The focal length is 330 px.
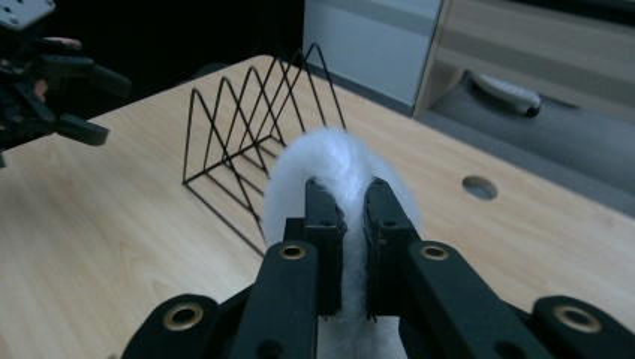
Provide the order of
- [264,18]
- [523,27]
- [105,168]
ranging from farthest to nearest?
[264,18] > [523,27] > [105,168]

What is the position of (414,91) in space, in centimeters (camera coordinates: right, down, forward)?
(46.9, -42.2, 157.0)

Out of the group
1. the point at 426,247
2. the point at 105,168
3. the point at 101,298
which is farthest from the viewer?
the point at 105,168

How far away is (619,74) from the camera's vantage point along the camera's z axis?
1.069 m

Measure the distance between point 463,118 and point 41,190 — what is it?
5.603ft

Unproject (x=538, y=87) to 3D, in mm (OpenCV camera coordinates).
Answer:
(848, -352, 1237)

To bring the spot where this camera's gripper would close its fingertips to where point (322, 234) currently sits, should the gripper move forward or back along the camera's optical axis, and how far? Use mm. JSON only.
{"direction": "back", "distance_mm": 33}

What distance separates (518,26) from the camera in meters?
1.176

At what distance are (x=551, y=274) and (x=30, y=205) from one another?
2.067ft

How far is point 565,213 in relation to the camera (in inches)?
16.99

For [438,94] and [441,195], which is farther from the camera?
[438,94]

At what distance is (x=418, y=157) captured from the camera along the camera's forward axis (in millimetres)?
504

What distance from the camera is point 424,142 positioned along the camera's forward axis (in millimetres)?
533

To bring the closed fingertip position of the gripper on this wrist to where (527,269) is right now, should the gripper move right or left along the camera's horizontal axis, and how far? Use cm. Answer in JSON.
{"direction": "right", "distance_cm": 23.0}

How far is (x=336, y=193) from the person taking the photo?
4.05 inches

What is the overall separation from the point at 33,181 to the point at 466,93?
195.7cm

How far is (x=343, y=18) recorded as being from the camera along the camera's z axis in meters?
1.601

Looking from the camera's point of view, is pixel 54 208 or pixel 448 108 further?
pixel 448 108

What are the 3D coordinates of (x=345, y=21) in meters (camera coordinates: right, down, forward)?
(0.140, -0.781, 1.607)

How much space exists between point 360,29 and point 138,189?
142.8cm

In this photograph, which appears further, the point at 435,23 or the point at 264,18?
the point at 264,18

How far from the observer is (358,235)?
9.3 centimetres

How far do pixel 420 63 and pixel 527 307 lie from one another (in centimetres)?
133.9

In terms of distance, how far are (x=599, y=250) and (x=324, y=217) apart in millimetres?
464

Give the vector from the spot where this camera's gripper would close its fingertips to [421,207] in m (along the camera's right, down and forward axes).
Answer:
(0.129, 0.031, 0.317)

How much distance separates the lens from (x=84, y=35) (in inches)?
50.59

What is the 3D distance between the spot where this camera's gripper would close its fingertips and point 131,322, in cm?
29.9
